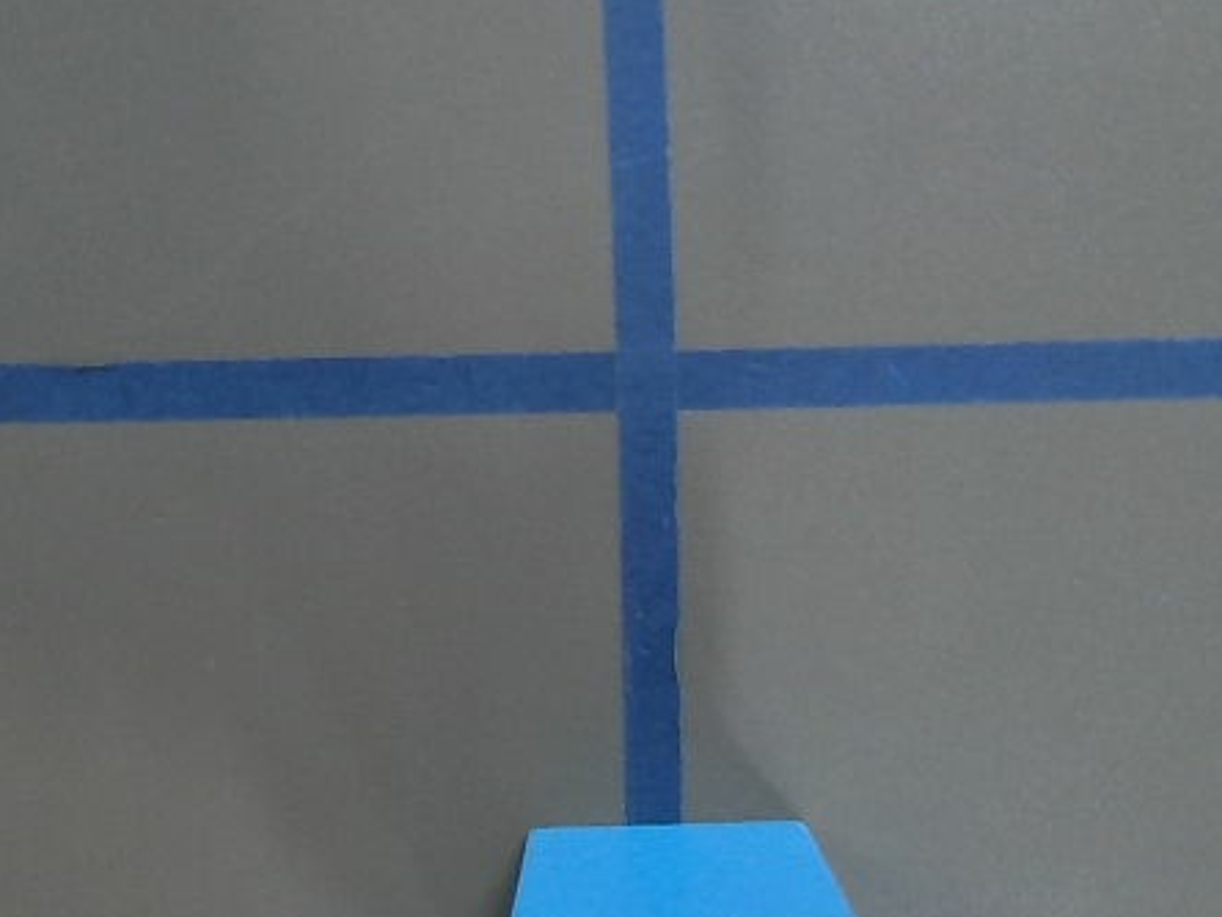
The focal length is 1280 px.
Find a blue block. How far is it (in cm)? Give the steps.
Position in the image: (681, 904)
Edge pixels: (519, 894), (839, 885)
Size in the image = √((839 − 519)² + (894 − 885)²) = 320 px
Physical size ≈ 4.8 cm
Distance from the camera = focal length × physical size ÷ size in the image = 1280 × 4.8 ÷ 320 = 19.2 cm
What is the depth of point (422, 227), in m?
0.22
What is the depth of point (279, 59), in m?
0.21
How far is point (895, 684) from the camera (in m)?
0.22
